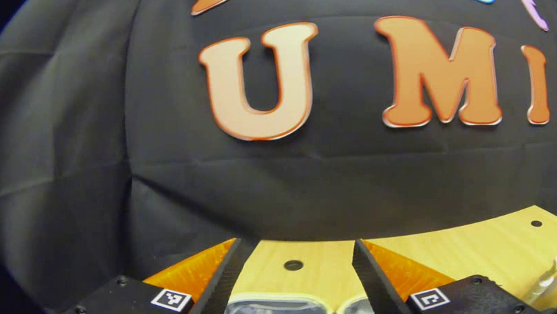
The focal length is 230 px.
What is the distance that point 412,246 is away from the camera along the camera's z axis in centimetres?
55.0

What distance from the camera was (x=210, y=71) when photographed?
0.568 m

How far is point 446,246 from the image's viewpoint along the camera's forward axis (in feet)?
1.583

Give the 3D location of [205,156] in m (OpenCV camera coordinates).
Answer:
(-0.225, -0.002, 0.656)

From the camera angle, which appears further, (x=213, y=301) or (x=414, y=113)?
(x=414, y=113)

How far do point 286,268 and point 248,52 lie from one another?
70.0 centimetres

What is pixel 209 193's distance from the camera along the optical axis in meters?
0.690

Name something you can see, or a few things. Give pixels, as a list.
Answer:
- wooden table [478, 246]

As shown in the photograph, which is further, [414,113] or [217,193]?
[217,193]

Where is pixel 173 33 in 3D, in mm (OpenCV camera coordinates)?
(-357, -454, 565)

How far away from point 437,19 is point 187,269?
730 millimetres

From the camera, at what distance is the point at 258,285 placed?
0.497 metres

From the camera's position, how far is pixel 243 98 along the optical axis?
0.572m

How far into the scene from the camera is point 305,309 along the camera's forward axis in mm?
352

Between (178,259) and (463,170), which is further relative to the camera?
(178,259)

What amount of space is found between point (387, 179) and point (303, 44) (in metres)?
0.469

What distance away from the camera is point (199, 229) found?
29.15 inches

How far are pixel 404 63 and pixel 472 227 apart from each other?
0.661 meters
